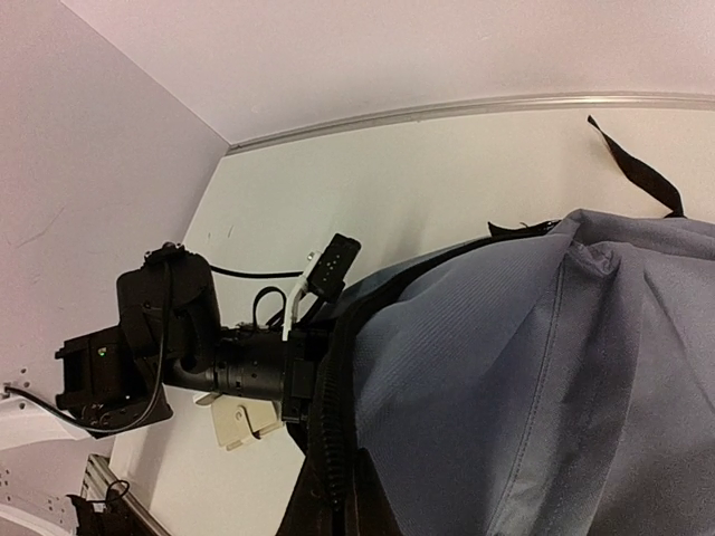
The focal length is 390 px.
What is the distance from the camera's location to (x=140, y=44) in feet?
1.86

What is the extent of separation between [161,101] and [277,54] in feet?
1.05

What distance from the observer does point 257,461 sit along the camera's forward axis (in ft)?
1.42

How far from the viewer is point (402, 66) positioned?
1.633ft

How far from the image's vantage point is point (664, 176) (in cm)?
31.4

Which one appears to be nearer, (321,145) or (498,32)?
(498,32)

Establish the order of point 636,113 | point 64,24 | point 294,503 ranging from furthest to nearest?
1. point 64,24
2. point 636,113
3. point 294,503

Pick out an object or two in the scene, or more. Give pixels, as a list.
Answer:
- fabric (536, 369)

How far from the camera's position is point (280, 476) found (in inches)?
16.07

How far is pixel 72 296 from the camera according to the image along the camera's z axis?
574 mm

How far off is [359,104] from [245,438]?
0.53 meters

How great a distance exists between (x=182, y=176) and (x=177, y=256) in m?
0.60

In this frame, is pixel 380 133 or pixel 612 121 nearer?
pixel 612 121

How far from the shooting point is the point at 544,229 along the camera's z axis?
36.5 cm

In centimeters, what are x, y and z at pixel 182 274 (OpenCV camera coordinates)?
(-10.9, 0.4, 23.7)

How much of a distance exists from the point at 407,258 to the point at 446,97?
269mm

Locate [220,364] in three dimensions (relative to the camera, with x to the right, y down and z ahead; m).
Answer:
(-0.095, 0.071, 0.268)

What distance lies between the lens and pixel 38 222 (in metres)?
0.51
